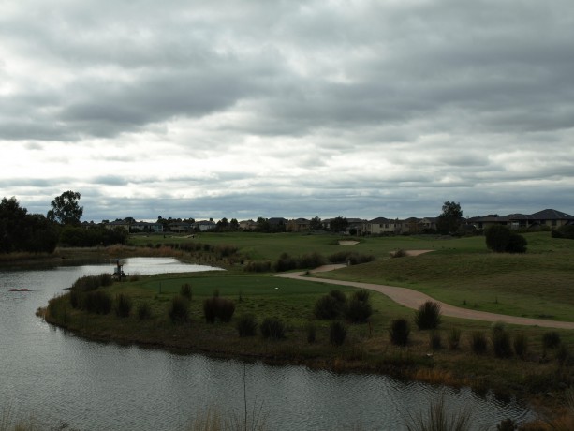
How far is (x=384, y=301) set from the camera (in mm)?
26531

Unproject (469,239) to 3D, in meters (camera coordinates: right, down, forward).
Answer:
(21.37, 2.79, 68.62)

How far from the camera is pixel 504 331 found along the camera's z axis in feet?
57.1

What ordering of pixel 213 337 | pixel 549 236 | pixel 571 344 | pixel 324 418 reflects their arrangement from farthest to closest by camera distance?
pixel 549 236, pixel 213 337, pixel 571 344, pixel 324 418

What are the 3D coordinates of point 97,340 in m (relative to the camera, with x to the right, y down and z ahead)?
(-7.33, 4.84, 22.72)

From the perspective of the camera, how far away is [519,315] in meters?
21.5

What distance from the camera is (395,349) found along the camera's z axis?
1794 centimetres

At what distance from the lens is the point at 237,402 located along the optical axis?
565 inches

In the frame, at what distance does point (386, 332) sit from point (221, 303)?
665 cm

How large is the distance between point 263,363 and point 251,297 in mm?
8851

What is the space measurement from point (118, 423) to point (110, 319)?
12449 mm

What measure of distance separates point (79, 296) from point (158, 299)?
439cm

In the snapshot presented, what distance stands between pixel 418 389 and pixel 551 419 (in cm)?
382

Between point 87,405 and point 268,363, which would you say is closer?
point 87,405

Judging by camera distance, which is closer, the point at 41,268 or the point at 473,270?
the point at 473,270

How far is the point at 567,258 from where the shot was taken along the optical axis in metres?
33.7

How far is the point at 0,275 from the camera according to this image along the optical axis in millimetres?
52000

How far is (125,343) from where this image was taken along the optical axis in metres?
22.0

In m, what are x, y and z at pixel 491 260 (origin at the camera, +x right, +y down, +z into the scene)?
(11.72, 2.61, 33.66)

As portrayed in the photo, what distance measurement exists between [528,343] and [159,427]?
10.6m

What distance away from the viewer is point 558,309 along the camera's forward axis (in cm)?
2227

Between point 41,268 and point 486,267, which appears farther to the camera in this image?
point 41,268

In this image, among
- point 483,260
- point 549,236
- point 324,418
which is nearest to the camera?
point 324,418
